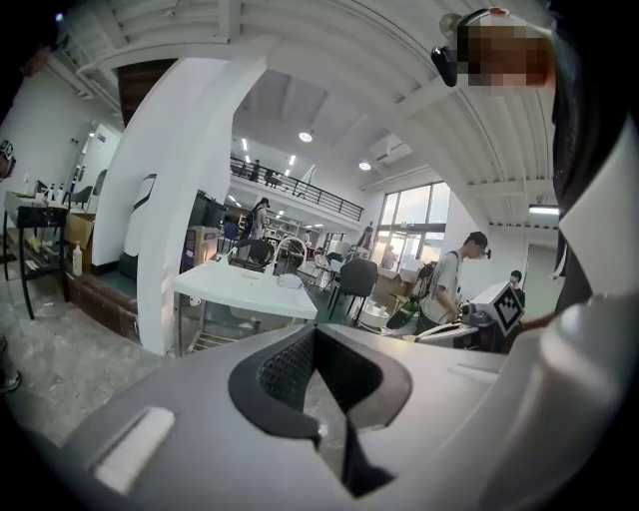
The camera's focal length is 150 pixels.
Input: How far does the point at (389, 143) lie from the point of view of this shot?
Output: 4.3 m
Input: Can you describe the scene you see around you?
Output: I see a large, bright indoor workspace with white walls, a white beamed ceiling and an upper level behind a railing. There are tables, dark chairs and several people, including one in a light T-shirt and a dark cap on the right. A dark gripper is in the foreground, and tall windows let in light at the back.
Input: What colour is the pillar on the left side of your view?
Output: The pillar is white.
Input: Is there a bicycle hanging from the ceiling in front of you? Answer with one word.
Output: No
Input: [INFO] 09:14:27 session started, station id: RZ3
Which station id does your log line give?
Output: The station id in the log is RZ3.
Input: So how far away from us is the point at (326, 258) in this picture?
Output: 3.2 m
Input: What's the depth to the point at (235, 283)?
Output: 0.8 m
